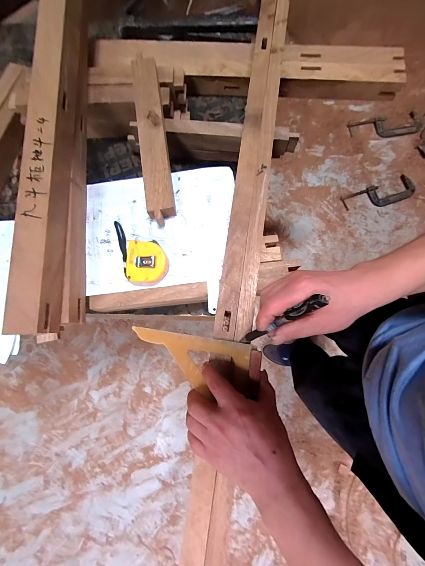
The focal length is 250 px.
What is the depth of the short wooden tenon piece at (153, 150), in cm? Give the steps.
Endpoints: (141, 55), (163, 224)
True size ≈ 31.0 cm
Size in the image = √((163 - 141)² + (224 - 55)²) = 170 px
Depth = focal length × true size / size in the image = 250 × 31.0 / 170 = 45.6 cm
